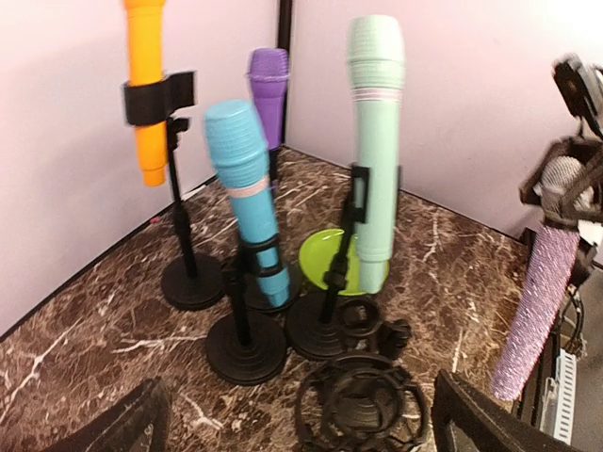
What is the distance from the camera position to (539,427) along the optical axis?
0.308 m

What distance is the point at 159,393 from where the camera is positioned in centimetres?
8.6

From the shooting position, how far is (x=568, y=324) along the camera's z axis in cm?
44.2

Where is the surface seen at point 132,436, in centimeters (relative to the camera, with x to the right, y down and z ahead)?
(-4.3, 5.6, 6.7)

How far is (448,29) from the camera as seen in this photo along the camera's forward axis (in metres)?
0.538

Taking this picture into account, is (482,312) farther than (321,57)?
No

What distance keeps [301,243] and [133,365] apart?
350 millimetres

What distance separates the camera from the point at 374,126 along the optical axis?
0.231m

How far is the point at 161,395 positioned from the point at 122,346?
0.388 meters

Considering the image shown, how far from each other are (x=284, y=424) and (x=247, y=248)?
0.228 m

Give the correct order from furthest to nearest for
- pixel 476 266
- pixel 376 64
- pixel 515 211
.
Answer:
1. pixel 515 211
2. pixel 476 266
3. pixel 376 64

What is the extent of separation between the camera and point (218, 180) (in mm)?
719

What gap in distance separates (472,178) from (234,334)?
636 millimetres

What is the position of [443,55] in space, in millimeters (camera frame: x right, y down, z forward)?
(322, -370, 577)

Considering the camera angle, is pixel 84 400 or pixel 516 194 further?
pixel 516 194

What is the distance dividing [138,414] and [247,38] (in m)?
0.757

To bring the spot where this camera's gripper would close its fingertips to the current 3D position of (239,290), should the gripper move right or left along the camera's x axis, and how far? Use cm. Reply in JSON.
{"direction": "left", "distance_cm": 5.8}

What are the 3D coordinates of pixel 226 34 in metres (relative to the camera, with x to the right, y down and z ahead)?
(-0.142, -0.408, 0.592)

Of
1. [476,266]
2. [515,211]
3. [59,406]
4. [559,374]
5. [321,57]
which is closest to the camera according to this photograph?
[59,406]

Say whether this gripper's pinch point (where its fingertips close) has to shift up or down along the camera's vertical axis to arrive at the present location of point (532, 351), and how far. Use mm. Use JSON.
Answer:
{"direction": "down", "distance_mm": 63}

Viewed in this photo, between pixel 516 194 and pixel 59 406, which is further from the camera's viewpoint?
pixel 516 194

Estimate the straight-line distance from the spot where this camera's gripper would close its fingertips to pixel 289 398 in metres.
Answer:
0.318

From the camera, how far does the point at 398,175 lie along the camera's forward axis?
25.2 cm

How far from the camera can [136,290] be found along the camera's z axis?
47.4cm

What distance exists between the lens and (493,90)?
0.556m

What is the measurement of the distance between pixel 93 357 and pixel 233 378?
0.688 feet

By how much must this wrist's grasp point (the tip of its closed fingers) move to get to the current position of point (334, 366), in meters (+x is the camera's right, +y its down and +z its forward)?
(0.027, 0.046, 0.125)
